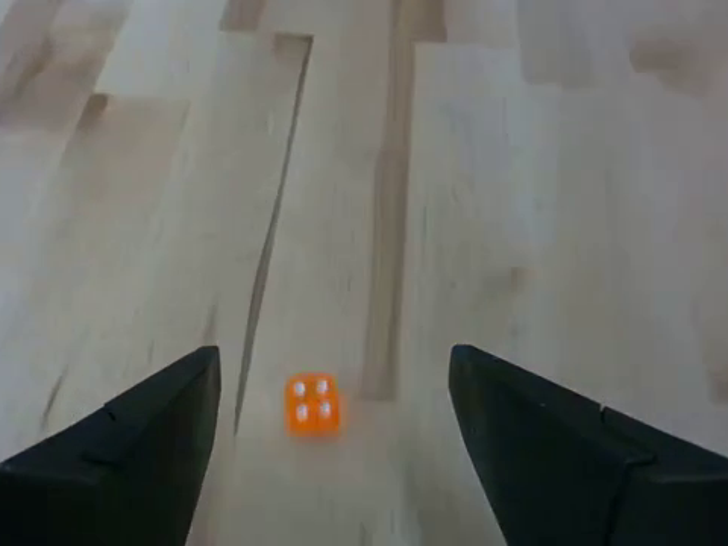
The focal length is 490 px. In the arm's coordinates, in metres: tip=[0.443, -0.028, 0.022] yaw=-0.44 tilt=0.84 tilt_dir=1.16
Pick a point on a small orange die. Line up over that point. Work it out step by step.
Small orange die: pixel (311, 395)
Going straight down, the gripper lands at: (334, 396)
Offset right in the image ≈ -0.007 m
Offset up in the image ≈ 0.000 m
Image right, in the arm's axes = (cos(yaw), sin(yaw)) = (cos(-0.44), sin(-0.44)) = (0.905, -0.426)
Image up, in the arm's axes = (-sin(yaw), cos(yaw)) = (0.426, 0.905)
Move = offset right · image right + offset up · image up = -0.007 · (0.905, -0.426) + 0.000 · (0.426, 0.905) = (-0.006, 0.003) m
New position = tip + move = (0.443, -0.028) + (-0.006, 0.003) = (0.437, -0.025) m
Distance to move = √((-0.006)² + 0.003²) = 0.007 m
Already lined up (within 0.02 m)? 0.007 < 0.02, so yes
